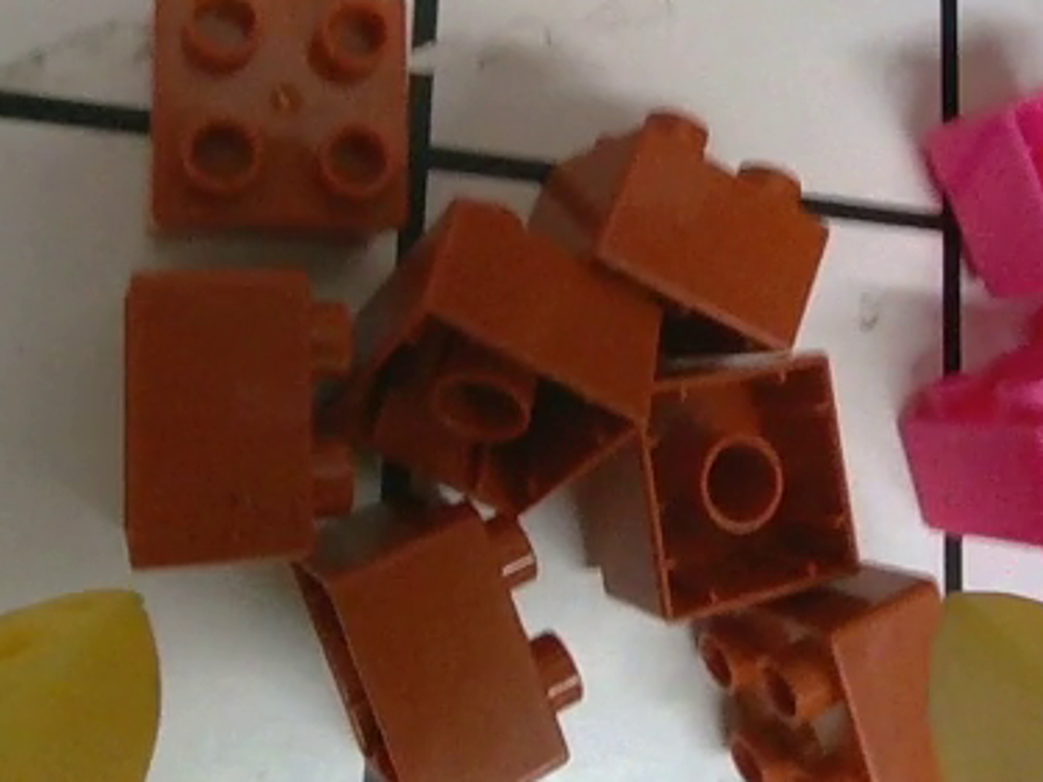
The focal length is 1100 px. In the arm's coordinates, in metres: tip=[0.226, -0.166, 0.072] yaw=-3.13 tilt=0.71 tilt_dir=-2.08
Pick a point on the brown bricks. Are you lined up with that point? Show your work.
Brown bricks: pixel (474, 377)
Where the gripper would land, going straight down: (418, 583)
Error right in the image ≈ 0.008 m
Error up in the image ≈ 0.024 m
Image right, in the arm's axes = (cos(yaw), sin(yaw)) = (cos(-3.13), sin(-3.13)) = (-1.000, -0.012)
Image up, in the arm's axes = (-sin(yaw), cos(yaw)) = (0.012, -1.000)
Move = error right × image right + error up × image up = 0.008 × (-1.000, -0.012) + 0.024 × (0.012, -1.000) = (-0.008, -0.024) m
Goal = tip + move = (0.226, -0.166) + (-0.008, -0.024) = (0.218, -0.190) m
Length of the move = √((-0.008)² + (-0.024)²) = 0.025 m
Lined up (within 0.02 m)? 0.025 ≥ 0.02, so no
